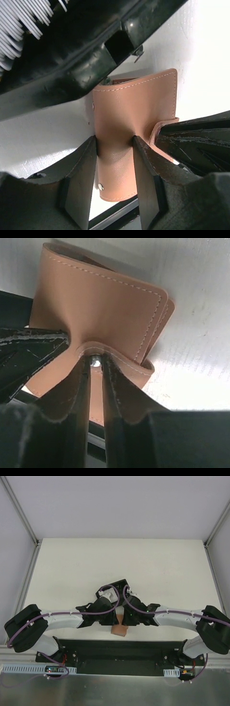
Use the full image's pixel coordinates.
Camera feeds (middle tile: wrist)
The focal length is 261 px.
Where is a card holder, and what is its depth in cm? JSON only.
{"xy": [98, 302], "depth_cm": 13.6}
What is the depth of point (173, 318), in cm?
14.2
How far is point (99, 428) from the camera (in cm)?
21.3
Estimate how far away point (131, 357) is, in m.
0.146
